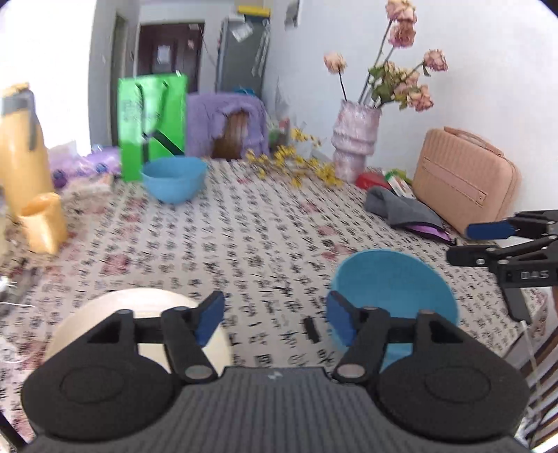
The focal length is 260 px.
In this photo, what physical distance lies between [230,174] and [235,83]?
2.590m

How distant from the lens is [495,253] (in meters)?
0.148

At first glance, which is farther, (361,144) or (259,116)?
(259,116)

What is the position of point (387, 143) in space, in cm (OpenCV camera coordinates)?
(49.5, -39.3, 103.5)

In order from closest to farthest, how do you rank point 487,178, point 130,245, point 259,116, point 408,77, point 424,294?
1. point 424,294
2. point 130,245
3. point 487,178
4. point 408,77
5. point 259,116

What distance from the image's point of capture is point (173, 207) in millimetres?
498

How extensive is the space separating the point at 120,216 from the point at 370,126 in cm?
66.0

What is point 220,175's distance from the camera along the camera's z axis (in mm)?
664

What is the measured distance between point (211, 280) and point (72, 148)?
22.75 inches

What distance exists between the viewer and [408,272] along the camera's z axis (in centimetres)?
28.9

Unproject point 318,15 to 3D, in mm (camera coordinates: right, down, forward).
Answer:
(308, -1569, 1376)

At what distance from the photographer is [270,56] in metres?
2.430

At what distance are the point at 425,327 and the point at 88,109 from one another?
2979 mm

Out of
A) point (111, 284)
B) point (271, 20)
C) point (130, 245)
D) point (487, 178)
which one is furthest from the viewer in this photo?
point (271, 20)

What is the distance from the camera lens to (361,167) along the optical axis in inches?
28.78

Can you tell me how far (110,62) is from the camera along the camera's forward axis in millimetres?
2231

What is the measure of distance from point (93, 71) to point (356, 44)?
99.84 inches

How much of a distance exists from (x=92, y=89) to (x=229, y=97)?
206.6cm

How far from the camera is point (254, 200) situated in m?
0.564

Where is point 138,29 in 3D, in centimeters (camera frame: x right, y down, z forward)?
(-237.1, -348.8, 297.8)

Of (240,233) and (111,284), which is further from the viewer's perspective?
(240,233)

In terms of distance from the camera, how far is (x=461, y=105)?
0.623 metres
